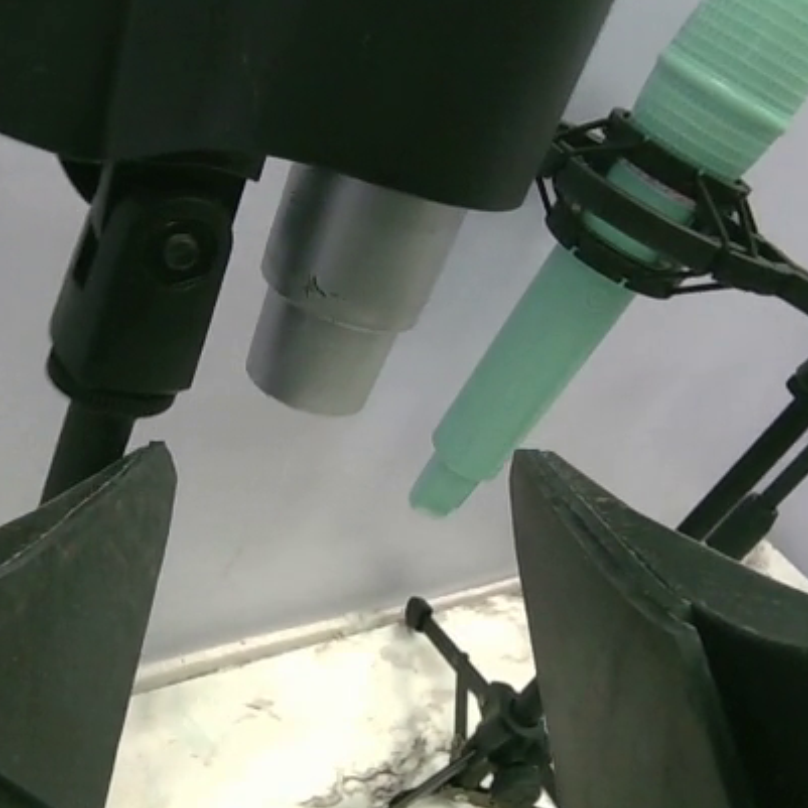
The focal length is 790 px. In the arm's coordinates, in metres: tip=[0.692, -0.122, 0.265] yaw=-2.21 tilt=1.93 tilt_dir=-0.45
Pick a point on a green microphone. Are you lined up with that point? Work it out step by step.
Green microphone: at (748, 55)
Where the gripper would land, going straight down: below the image
Offset right in the image: about 0.072 m
Offset up in the image: about 0.116 m
Image right, in the arm's axes = (cos(yaw), sin(yaw)) = (cos(-2.21), sin(-2.21)) = (-0.597, -0.803)
Image up, in the arm's axes = (-sin(yaw), cos(yaw)) = (0.803, -0.597)
Move = offset right * image right + offset up * image up = 0.072 * (-0.597, -0.803) + 0.116 * (0.803, -0.597) = (0.050, -0.127) m
Goal = tip + move = (0.692, -0.122) + (0.050, -0.127) = (0.742, -0.249) m
Length of the move = sqrt(0.050^2 + (-0.127)^2) = 0.136 m
Lined up (within 0.02 m)? 0.136 >= 0.02, so no
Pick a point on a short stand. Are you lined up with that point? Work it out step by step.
Short stand: at (506, 750)
Where the gripper would land, going straight down: below the image
Offset right in the image: about 0.147 m
Offset up in the image: about 0.103 m
Image right, in the arm's axes = (cos(yaw), sin(yaw)) = (cos(-2.21), sin(-2.21)) = (-0.597, -0.803)
Image up, in the arm's axes = (-sin(yaw), cos(yaw)) = (0.803, -0.597)
Move = offset right * image right + offset up * image up = 0.147 * (-0.597, -0.803) + 0.103 * (0.803, -0.597) = (-0.005, -0.180) m
Goal = tip + move = (0.692, -0.122) + (-0.005, -0.180) = (0.687, -0.302) m
Length of the move = sqrt((-0.005)^2 + (-0.180)^2) = 0.180 m
Lined up (within 0.02 m)? 0.180 >= 0.02, so no
